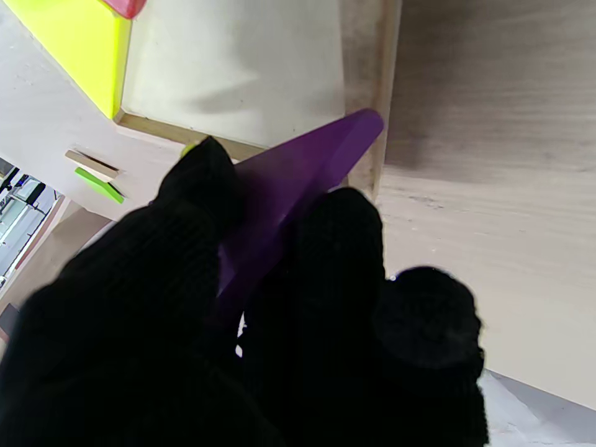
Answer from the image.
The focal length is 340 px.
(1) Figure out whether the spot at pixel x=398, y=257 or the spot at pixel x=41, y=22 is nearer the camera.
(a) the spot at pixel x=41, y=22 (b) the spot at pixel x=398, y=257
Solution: a
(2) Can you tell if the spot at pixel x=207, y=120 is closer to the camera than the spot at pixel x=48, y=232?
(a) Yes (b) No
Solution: a
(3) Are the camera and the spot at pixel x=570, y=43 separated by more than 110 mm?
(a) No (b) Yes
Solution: a
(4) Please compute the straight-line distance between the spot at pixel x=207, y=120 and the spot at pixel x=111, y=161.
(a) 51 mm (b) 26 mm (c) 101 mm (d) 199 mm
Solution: d
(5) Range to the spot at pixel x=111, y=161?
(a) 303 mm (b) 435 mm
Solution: a
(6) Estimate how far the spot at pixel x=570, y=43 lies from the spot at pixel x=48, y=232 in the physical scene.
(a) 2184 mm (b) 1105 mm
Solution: b
